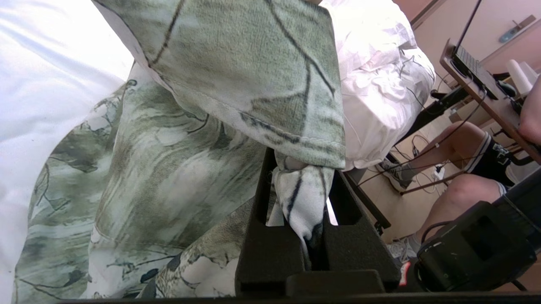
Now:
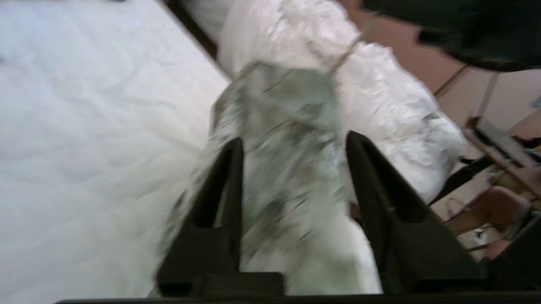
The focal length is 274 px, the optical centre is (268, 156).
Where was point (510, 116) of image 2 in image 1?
[477, 52]
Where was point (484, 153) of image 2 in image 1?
[460, 84]
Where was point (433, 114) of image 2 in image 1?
[408, 42]
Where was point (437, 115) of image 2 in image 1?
[412, 45]
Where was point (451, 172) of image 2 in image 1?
[422, 107]
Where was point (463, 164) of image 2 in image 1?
[434, 99]
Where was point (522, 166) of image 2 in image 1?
[495, 98]
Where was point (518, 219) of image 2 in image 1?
[479, 153]
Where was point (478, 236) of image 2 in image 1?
[438, 171]
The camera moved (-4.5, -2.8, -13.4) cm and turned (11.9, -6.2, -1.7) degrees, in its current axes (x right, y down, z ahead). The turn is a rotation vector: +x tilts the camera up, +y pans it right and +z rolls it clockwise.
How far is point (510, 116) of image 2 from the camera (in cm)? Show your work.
In image 1: (477, 52)
Lens distortion: small
Corrected for the turn = (477, 52) rotated by (-11.9, 6.2, 1.7) degrees = (517, 113)
Parallax in x = 517 - 510 = 7 px, too small to triangulate
Estimated depth ≈ 316.3 cm
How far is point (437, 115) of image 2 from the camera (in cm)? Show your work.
In image 1: (412, 45)
Lens distortion: small
Corrected for the turn = (412, 45) rotated by (-11.9, 6.2, 1.7) degrees = (445, 107)
Parallax in x = 445 - 437 = 8 px, too small to triangulate
Estimated depth ≈ 142.7 cm
